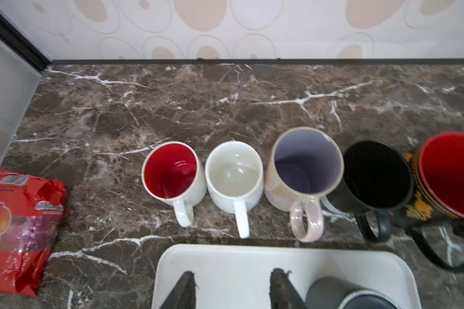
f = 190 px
* **the wide black ceramic mug located at 460,170 L/R:** Right
